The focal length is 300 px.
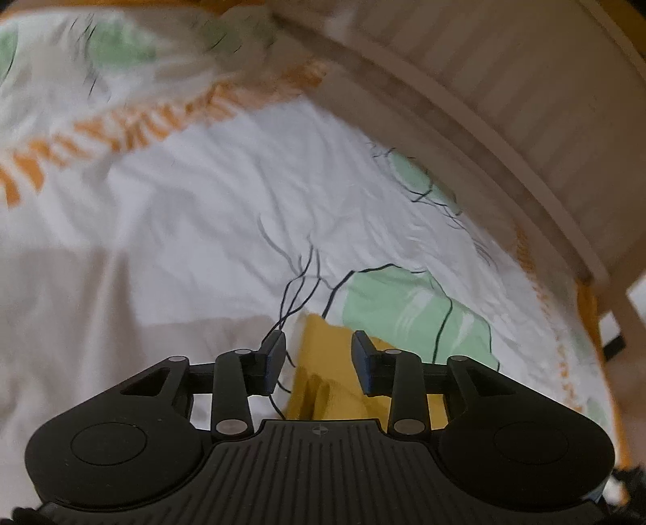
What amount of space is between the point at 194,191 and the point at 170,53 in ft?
1.15

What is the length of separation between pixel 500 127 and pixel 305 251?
2.972ft

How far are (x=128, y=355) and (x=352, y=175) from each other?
403 mm

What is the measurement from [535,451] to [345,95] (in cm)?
86.2

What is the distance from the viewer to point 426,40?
708 millimetres

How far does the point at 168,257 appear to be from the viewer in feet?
0.63

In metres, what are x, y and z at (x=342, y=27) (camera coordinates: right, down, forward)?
(0.077, -0.775, 0.728)

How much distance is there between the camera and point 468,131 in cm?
82.4

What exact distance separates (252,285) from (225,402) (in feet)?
0.51

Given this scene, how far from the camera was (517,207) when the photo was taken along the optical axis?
0.85 metres

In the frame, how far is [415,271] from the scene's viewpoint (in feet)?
1.20

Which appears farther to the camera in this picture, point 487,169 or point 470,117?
point 487,169

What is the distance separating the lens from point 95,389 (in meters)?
0.11

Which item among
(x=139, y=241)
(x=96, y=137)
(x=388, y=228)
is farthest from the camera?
(x=388, y=228)

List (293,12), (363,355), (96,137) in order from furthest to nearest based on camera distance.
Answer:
1. (293,12)
2. (96,137)
3. (363,355)

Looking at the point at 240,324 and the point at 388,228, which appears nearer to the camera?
the point at 240,324

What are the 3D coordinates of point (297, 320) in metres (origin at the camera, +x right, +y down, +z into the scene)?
(-0.016, 0.038, 0.224)

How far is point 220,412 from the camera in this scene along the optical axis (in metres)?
0.07

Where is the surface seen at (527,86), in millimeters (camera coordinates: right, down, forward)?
(683, -602, 664)

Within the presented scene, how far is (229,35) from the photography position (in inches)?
19.00

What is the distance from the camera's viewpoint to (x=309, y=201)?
34.5 cm

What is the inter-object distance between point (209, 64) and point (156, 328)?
50.0cm

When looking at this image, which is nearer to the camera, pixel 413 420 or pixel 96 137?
pixel 413 420
